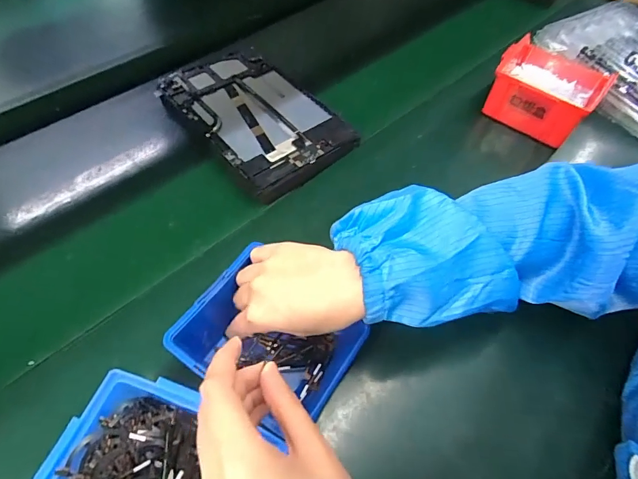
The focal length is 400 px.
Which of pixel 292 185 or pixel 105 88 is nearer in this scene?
pixel 292 185

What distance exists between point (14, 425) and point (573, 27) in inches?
33.65

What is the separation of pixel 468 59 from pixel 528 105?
19.4 centimetres

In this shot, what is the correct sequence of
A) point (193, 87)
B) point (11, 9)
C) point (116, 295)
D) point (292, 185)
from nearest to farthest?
point (116, 295)
point (292, 185)
point (193, 87)
point (11, 9)

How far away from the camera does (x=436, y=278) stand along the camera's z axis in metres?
0.276

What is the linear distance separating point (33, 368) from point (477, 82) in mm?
663

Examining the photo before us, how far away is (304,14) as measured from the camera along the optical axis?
693mm

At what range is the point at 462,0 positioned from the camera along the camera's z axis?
718 mm

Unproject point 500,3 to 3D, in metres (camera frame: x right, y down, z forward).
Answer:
(0.327, -0.426, 0.713)

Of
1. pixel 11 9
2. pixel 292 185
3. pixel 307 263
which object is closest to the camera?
pixel 307 263

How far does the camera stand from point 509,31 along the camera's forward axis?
689mm

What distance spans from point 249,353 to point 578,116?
0.460 m

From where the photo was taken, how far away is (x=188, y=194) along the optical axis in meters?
0.448

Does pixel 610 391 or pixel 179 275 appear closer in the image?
pixel 610 391

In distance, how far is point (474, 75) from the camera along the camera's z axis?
620mm

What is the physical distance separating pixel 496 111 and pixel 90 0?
0.712 meters

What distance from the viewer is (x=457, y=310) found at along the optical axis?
0.295 m

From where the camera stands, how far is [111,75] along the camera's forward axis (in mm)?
565

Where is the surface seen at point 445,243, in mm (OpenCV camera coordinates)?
(91, 3, 284)

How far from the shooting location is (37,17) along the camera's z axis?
0.668 meters

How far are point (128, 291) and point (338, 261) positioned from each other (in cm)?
23.3

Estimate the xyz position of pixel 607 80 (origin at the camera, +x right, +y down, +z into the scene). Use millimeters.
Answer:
(382, -210, 524)

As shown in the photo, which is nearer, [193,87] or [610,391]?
[610,391]
